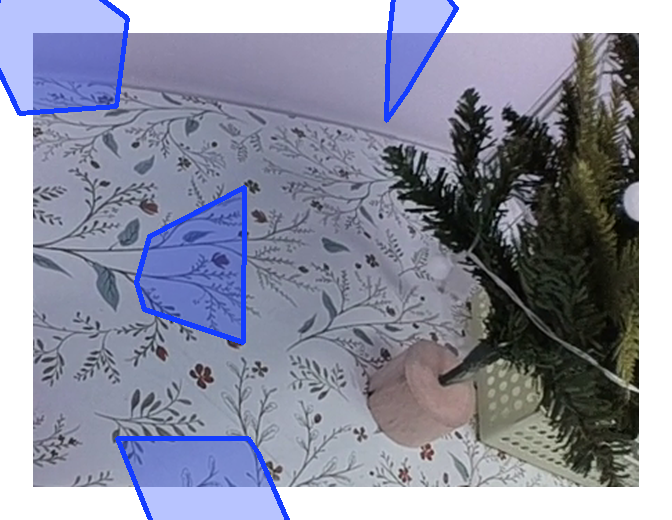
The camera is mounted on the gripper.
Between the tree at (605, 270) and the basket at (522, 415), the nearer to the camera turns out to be the tree.
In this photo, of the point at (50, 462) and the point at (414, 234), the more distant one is the point at (414, 234).
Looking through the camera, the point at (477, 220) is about 10.0 inches away.
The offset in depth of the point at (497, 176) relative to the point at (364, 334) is -7.3 inches.
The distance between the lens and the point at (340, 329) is 15.7 inches.
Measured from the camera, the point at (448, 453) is 15.0 inches away.
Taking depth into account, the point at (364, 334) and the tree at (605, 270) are 9.9 inches apart.
